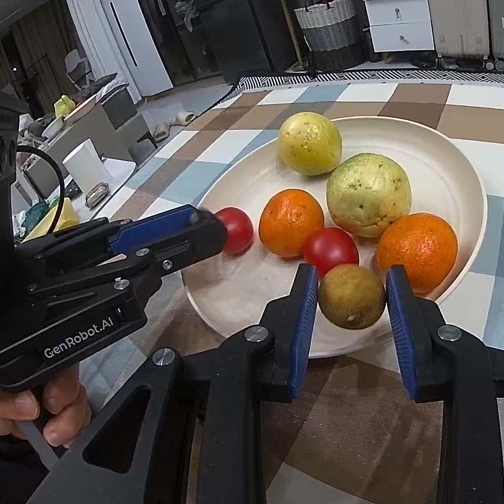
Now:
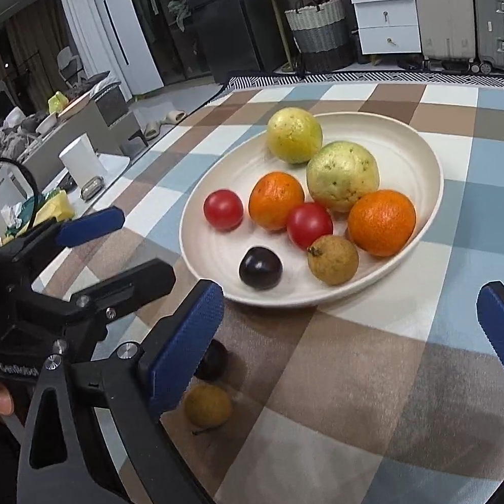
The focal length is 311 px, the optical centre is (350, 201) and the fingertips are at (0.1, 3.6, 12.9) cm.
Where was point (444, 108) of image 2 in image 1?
[473, 111]
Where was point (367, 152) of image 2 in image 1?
[398, 167]
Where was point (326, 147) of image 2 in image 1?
[349, 161]
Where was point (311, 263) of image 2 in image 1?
[335, 303]
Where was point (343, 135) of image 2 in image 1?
[364, 143]
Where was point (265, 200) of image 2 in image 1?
[277, 224]
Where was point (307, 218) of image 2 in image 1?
[329, 248]
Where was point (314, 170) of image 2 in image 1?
[336, 190]
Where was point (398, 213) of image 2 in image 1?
[440, 245]
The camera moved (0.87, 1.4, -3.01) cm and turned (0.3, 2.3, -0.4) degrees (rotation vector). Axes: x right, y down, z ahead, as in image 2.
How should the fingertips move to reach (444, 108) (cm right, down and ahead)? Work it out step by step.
Match in image 1: (473, 111)
Lens distortion: too large to triangulate
Depth ≈ 31.5 cm
Right of the camera ≈ 10.1 cm
Down from the camera ≈ -10.0 cm
From the fingertips = (right, down, depth) - fingertips = (10.1, -10.0, 31.5) - (0.1, 3.6, 12.9) = (10.0, -13.6, 18.6) cm
Between the fingers? no
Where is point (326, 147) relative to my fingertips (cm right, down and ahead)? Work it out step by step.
Match in image 1: (349, 161)
Lens distortion: small
Corrected for the turn = (349, 161) rotated by (-0.3, -2.3, 0.4) degrees = (337, 163)
Disparity in y = 163 - 147 = 16 px
Pixels from centre = 163 - 201 = -38 px
Depth = (focal length * move down - pixels from centre * move ahead) / disparity = (311 * 1.4 - (-38) * (-3.01)) / 16 = (435.4 - 114.38) / 16 = 321.02 / 16 = 20.1 cm
Right of the camera = (x - centre x) * depth / focal length = (326 - 350) * 20.1 / 311 = -1.6 cm
Down from the camera = (y - centre y) * depth / focal length = (147 - 201) * 20.1 / 311 = -3.5 cm
From the fingertips = (right, down, depth) - fingertips = (-1.6, -3.5, 20.1) - (0.1, 3.6, 12.9) = (-1.7, -7.1, 7.2) cm
Between the fingers? no
